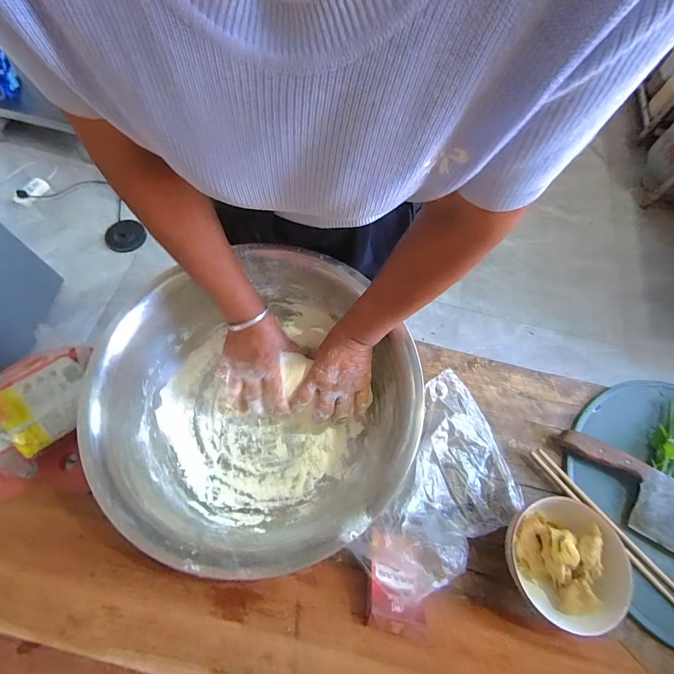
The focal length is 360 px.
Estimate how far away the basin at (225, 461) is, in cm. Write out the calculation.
Endpoints: (78, 411), (424, 411)
Actual span ≈ 46.8 cm
Apparent span = 424 - 78 = 346 px
Distance from the camera = focal length · actual span / apparent span = 360 · 46.8 / 346 = 48.7 cm
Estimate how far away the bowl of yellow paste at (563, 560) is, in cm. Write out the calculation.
Endpoints: (568, 497), (568, 633)
Actual span ≈ 17.0 cm
Apparent span = 633 - 497 = 136 px
Distance from the camera = focal length · actual span / apparent span = 360 · 17.0 / 136 = 45.0 cm
